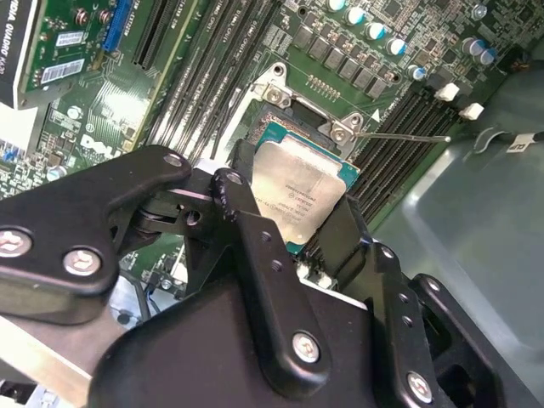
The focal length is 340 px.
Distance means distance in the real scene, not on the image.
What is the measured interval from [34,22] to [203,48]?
85 millimetres

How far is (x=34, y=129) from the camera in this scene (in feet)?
0.660

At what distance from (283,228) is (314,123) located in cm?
8.6

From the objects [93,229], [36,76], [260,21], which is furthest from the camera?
[260,21]

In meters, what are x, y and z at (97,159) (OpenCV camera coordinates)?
(-0.113, -0.028, 0.218)

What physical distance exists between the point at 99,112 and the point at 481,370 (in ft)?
0.724

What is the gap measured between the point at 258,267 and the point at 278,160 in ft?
0.234

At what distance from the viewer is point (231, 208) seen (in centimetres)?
9.5

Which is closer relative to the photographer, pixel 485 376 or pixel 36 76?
pixel 485 376

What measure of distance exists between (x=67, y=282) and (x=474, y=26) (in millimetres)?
227

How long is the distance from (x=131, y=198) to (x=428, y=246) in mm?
176

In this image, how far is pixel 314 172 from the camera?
142mm

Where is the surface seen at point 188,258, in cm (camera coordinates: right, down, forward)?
(-2.6, 1.8, 10.6)

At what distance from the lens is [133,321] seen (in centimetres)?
30.5

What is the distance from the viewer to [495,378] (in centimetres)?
8.5

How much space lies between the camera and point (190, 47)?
0.607ft

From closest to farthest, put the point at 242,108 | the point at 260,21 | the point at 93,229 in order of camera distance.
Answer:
the point at 93,229
the point at 260,21
the point at 242,108

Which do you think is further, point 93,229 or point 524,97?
point 524,97

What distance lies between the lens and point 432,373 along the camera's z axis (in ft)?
0.239

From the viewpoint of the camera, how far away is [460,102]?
0.617 ft

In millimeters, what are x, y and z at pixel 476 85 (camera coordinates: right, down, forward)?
(125, -71, 202)

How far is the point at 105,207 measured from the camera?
2.90 inches

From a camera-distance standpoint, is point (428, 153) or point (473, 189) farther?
point (428, 153)
